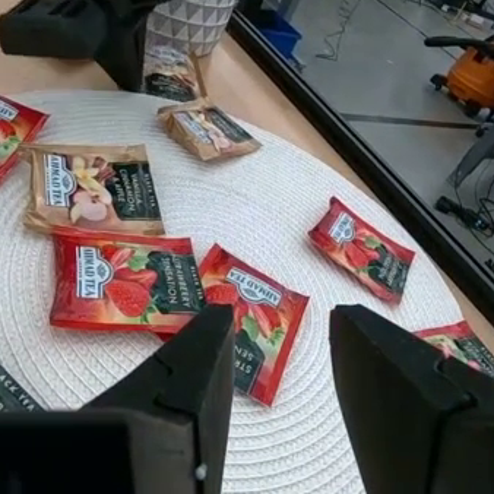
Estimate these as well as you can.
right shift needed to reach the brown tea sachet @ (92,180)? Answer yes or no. no
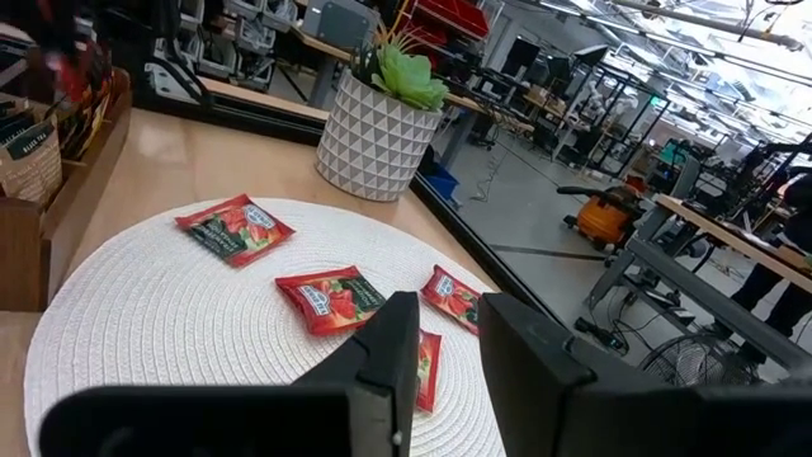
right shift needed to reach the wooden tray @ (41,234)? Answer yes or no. no
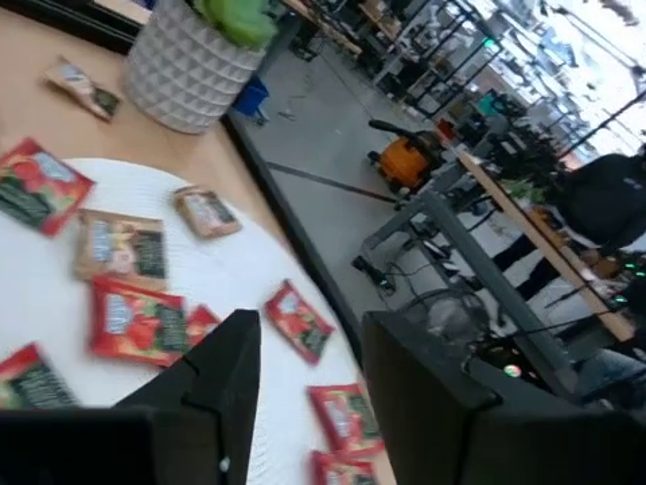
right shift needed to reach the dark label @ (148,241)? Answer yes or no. no
